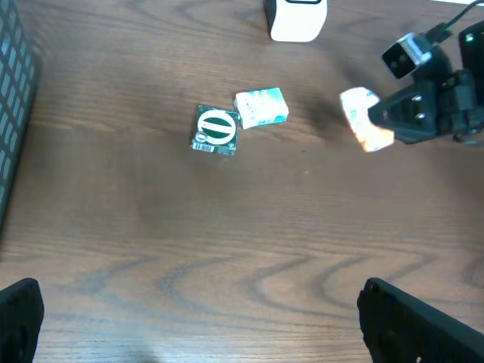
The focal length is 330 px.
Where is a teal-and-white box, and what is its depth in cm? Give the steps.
Pixel: (261, 106)
Edges: (238, 111), (285, 103)
Apparent size = sqrt((285 - 238)^2 + (111 - 103)^2) = 48 px
True size ≈ 7.5 cm
Depth = focal length * true size / apparent size = 330 * 7.5 / 48 = 51.6 cm
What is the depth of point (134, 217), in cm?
44.3
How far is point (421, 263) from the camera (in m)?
0.476
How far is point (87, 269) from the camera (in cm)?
41.3
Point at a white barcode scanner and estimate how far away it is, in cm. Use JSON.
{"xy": [294, 15], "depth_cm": 53.7}
